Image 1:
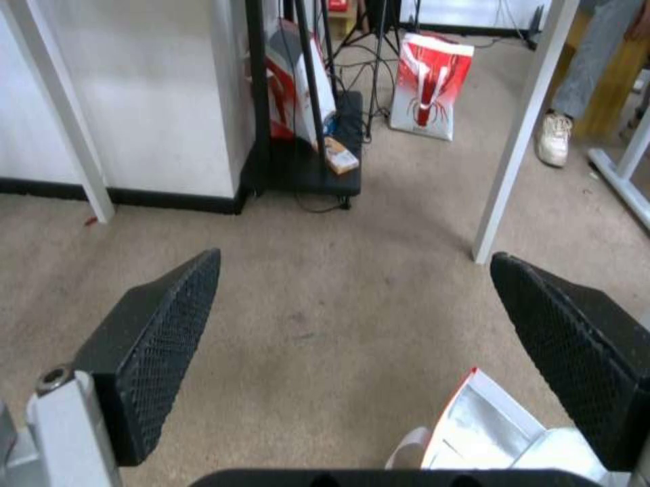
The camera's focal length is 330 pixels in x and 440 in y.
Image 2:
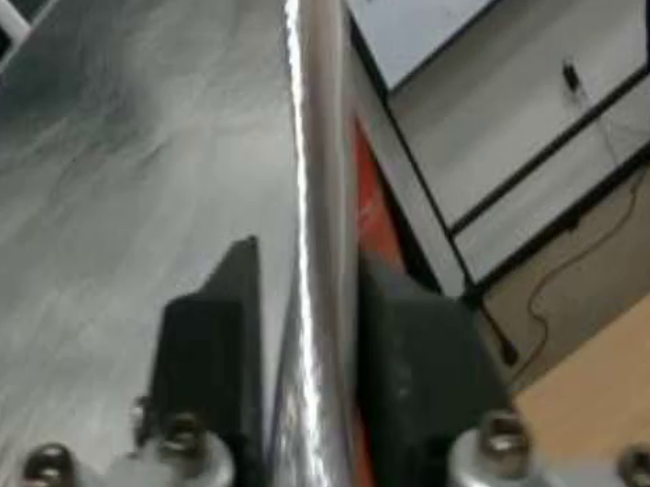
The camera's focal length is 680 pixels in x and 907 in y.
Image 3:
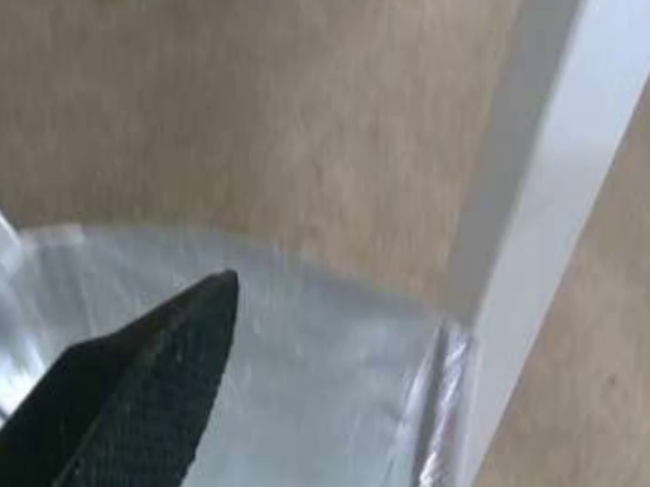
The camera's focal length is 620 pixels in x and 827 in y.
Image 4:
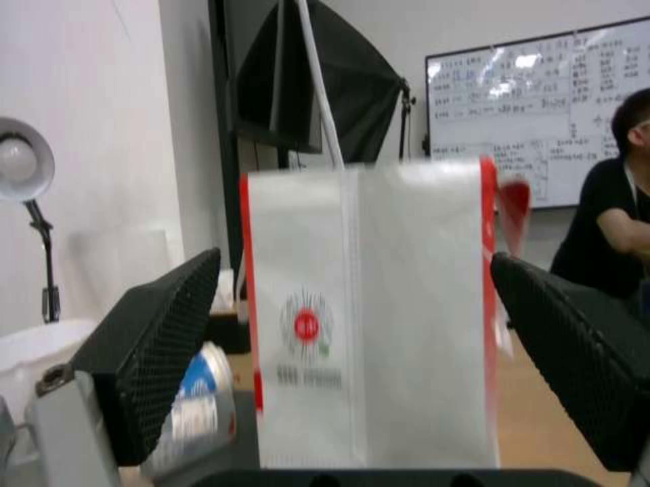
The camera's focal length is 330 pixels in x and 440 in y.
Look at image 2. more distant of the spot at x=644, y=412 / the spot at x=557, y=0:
the spot at x=557, y=0
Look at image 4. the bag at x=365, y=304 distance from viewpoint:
0.237m
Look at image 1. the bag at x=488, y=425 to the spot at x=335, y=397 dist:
0.347m
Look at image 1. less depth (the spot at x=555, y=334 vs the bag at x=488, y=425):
the spot at x=555, y=334
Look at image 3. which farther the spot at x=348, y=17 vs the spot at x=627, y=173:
the spot at x=348, y=17
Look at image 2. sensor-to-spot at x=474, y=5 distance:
2.280m
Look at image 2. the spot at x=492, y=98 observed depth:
2.642m
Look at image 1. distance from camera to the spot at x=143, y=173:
1.045m
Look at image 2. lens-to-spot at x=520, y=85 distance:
2.644m
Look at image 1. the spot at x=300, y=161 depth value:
1.165m
